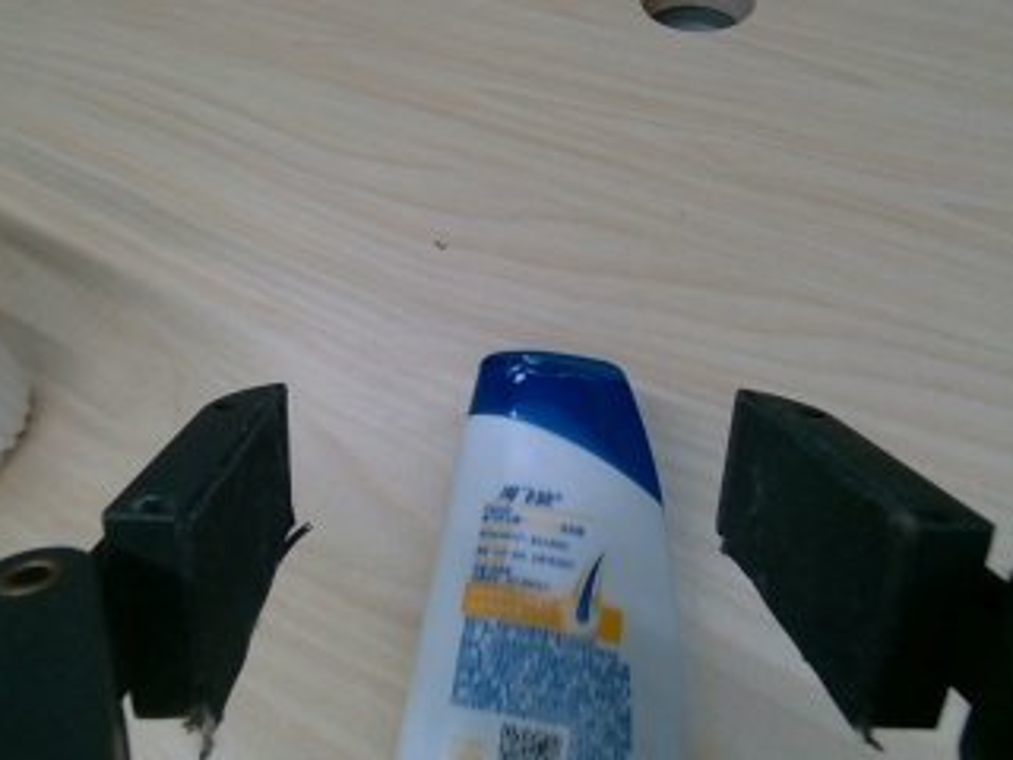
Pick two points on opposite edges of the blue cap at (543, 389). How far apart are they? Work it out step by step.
True size ≈ 4.6 cm
Edges: (482, 362), (646, 437)
Apparent size = √((646 − 482)² + (437 − 362)²) = 180 px
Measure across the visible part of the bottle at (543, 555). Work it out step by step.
True size ≈ 5.3 cm
Edges: (438, 555), (666, 555)
Apparent size = 666 − 438 = 228 px
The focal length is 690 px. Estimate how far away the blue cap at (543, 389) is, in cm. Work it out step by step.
Distance = focal length × true size / apparent size = 690 × 4.6 / 180 = 17.6 cm
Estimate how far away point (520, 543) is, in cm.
15.3
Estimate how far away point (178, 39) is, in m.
0.335
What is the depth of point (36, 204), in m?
0.286
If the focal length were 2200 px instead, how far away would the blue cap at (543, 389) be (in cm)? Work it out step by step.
Distance = focal length × true size / apparent size = 2200 × 4.6 / 180 = 56.2 cm
